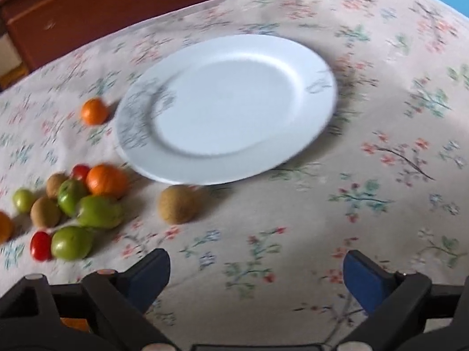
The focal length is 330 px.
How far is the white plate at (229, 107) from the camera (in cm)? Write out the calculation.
Physical size ≈ 20.0 cm
Edges: (116, 140), (334, 78)
Size in the image = √((334 − 116)² + (140 − 78)²) = 227 px
Distance = focal length × physical size ÷ size in the image = 330 × 20.0 ÷ 227 = 29.1 cm
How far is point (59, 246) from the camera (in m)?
0.21
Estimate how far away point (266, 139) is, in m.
0.26
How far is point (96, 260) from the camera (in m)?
0.22
